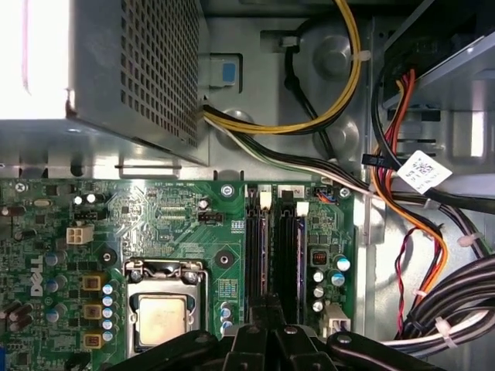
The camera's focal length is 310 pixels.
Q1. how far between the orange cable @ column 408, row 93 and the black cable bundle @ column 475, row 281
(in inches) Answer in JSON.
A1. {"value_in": 3.5}

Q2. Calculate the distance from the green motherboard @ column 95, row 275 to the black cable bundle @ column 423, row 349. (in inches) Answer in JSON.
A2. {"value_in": 7.0}

